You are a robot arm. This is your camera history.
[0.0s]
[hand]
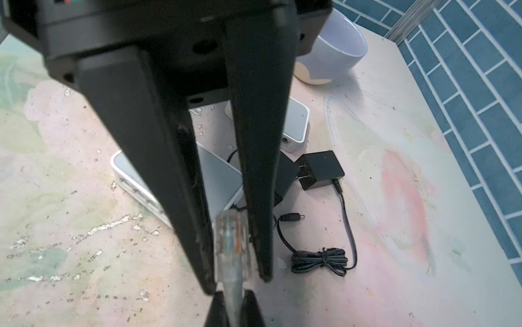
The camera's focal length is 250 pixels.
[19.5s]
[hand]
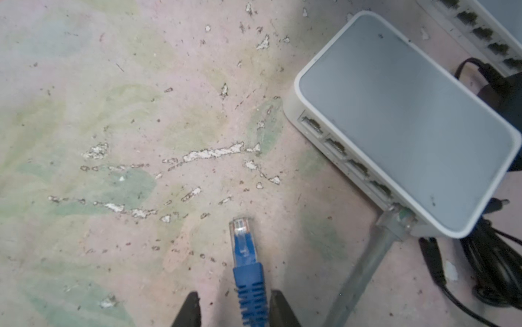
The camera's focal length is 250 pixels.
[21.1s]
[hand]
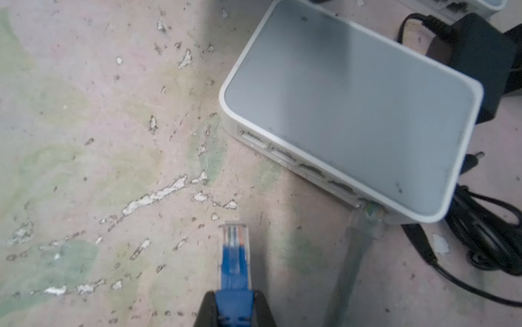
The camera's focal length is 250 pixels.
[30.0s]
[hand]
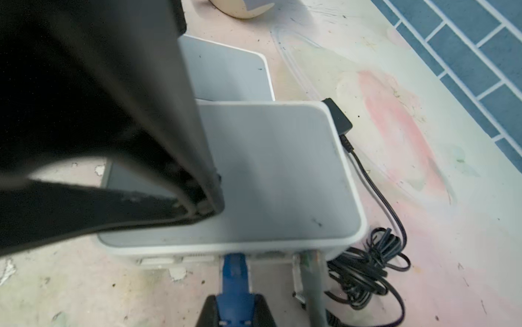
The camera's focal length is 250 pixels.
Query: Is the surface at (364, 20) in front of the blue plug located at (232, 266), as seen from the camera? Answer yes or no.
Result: no
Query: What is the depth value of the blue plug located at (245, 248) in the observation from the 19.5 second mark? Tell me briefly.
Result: The depth is 11.7cm.
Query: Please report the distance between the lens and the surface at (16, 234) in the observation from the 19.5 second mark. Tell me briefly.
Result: About 10.2cm from the camera.
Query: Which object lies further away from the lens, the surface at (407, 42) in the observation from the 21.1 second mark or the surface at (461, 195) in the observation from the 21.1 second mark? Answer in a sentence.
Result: The surface at (407, 42) in the observation from the 21.1 second mark is further.
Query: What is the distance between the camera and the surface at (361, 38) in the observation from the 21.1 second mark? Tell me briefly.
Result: 12.8cm or so.
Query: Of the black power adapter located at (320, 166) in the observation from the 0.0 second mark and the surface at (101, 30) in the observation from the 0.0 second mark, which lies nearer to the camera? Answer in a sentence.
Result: The surface at (101, 30) in the observation from the 0.0 second mark is closer to the camera.
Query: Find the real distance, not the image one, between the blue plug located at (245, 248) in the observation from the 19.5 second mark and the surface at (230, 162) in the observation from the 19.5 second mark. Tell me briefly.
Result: Just about 4.3cm.
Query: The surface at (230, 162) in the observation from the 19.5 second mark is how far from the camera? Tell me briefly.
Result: I'd estimate 13.6cm.
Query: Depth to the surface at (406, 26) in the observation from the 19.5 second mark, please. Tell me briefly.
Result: Estimated at 18.5cm.
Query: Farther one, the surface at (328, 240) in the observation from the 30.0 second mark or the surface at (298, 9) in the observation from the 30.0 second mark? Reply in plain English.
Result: Looks like the surface at (298, 9) in the observation from the 30.0 second mark.
